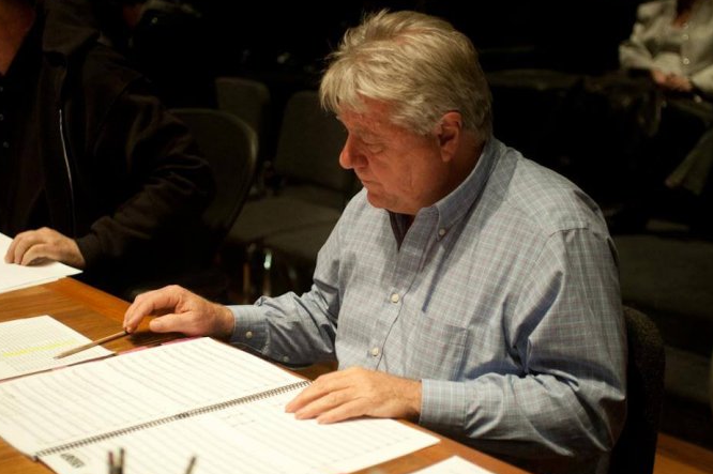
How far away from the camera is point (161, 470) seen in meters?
1.21

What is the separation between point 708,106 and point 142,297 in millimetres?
3144

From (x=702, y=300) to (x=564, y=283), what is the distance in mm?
2215

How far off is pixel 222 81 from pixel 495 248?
2.71 meters

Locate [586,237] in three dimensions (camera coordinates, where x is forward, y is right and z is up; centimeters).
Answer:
(152, 35, 0)

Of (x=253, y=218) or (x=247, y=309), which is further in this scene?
(x=253, y=218)

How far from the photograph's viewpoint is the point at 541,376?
1.49 meters

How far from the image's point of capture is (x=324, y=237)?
12.2 feet

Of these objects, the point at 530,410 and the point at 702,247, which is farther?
the point at 702,247

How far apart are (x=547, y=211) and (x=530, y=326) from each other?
188 millimetres

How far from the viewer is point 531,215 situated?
1573 millimetres

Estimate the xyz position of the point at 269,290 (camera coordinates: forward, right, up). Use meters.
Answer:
(3.70, -0.33, -0.20)

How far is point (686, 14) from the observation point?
14.9 feet

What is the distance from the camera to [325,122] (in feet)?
11.2

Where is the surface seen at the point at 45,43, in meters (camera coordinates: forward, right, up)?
(2.46, -0.77, 0.48)

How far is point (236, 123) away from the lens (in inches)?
107

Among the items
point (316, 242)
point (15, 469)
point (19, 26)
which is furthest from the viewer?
point (316, 242)

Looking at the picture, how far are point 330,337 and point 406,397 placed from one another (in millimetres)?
521

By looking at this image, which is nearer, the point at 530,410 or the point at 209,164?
the point at 530,410

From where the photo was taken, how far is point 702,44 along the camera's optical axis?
14.5ft

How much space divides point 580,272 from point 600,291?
4 cm

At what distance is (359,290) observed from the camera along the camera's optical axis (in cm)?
179

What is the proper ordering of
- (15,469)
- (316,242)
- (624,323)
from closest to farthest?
1. (15,469)
2. (624,323)
3. (316,242)
